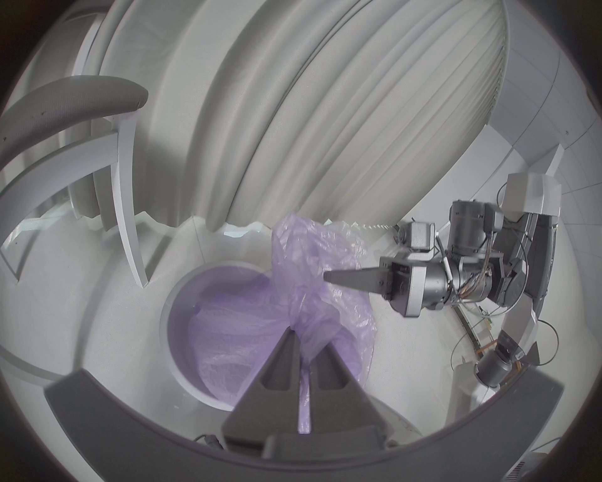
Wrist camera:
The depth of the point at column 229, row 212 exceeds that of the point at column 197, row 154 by 8 inches.
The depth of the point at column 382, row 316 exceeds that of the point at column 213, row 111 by 24 inches.
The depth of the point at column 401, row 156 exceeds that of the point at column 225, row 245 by 12 inches.
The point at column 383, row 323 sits 34 inches from the camera.
